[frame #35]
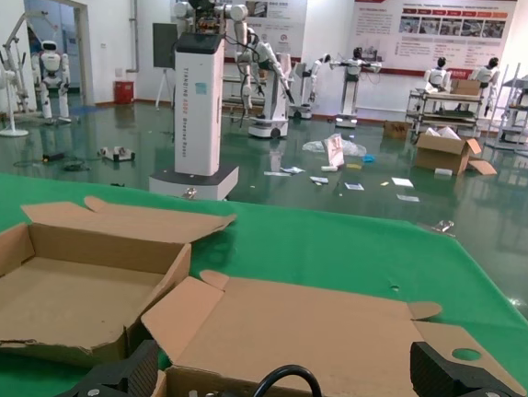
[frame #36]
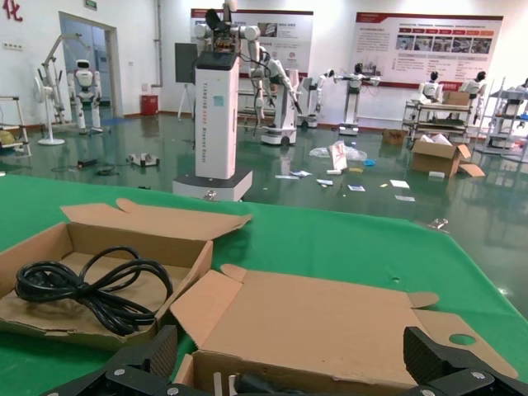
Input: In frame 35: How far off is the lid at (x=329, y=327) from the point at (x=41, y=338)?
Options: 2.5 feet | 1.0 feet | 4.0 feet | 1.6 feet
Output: 1.0 feet
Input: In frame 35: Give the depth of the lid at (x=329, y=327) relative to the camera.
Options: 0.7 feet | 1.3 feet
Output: 1.3 feet
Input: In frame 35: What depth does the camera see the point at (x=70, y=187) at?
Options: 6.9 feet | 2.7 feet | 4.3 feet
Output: 2.7 feet
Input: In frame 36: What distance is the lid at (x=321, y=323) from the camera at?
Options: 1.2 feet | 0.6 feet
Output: 1.2 feet
